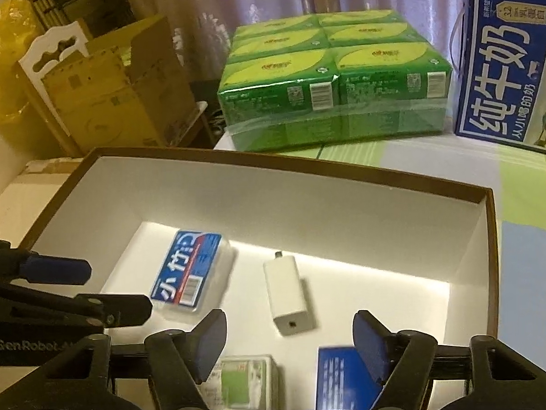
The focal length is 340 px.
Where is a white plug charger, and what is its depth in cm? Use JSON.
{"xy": [287, 295], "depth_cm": 25.3}
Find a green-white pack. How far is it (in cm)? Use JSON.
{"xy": [247, 381], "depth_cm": 22.6}
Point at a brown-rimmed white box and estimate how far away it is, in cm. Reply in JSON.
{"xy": [291, 168], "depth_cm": 23.6}
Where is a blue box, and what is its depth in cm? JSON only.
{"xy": [339, 376], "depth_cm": 18.7}
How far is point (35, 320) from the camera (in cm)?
9.9
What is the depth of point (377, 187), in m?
0.221
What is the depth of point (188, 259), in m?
0.299
